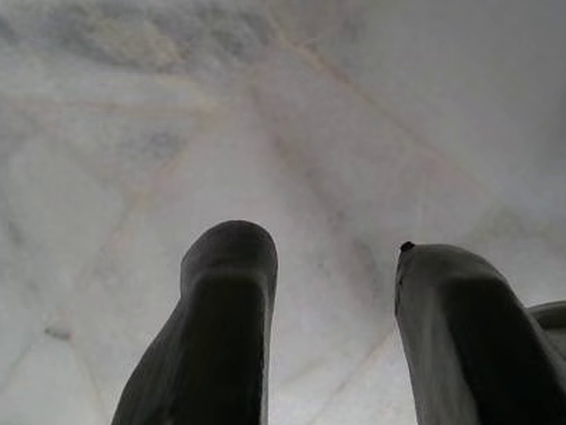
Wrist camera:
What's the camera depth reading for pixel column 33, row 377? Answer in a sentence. The image puts pixel column 33, row 377 at a depth of 68.6 cm.
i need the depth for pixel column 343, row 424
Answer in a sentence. The distance from the camera to pixel column 343, row 424 is 64.1 cm.
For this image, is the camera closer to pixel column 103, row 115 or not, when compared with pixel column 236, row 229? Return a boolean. False
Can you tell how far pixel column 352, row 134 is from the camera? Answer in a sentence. Relative to the camera, pixel column 352, row 134 sits at a depth of 62.9 cm.
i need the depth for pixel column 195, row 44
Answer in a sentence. Looking through the camera, pixel column 195, row 44 is about 64.6 cm away.
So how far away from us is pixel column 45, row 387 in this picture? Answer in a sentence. The range from the camera to pixel column 45, row 387 is 68.5 cm.
